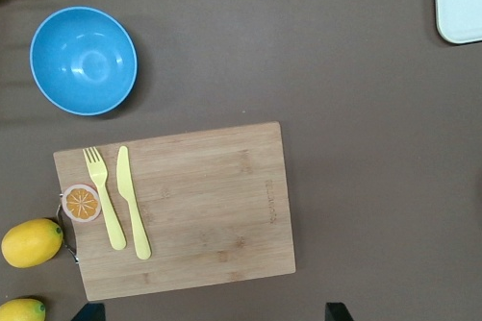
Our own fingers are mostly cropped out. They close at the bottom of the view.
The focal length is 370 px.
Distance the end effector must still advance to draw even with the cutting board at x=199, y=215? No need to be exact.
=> 39 cm
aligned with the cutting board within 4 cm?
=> No
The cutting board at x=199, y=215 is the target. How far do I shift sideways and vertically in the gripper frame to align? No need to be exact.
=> 5 cm left and 4 cm down
